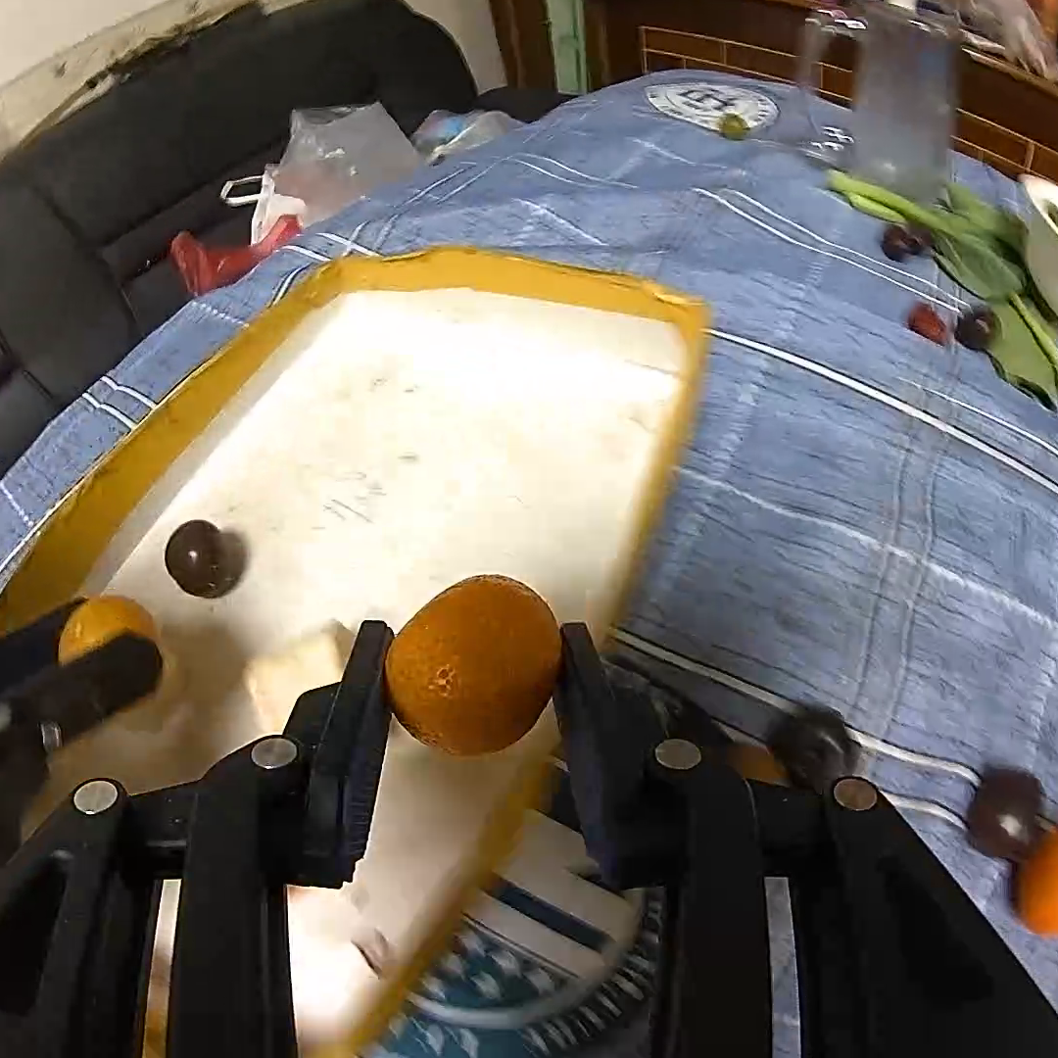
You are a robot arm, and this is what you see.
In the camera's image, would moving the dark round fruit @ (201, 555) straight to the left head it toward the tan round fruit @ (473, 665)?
No.
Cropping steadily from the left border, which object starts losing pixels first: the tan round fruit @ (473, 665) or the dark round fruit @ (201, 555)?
The dark round fruit.
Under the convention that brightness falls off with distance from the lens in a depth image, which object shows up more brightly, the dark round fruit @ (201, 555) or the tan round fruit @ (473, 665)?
The tan round fruit.
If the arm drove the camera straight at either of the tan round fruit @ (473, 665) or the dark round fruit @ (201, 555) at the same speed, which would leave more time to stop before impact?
The dark round fruit.
